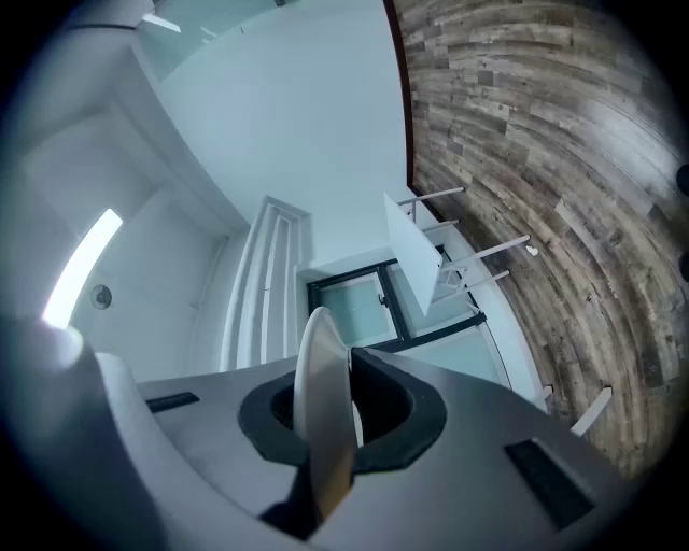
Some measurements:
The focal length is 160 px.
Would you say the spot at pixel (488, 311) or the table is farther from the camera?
The spot at pixel (488, 311).
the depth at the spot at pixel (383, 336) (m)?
1.47 metres.
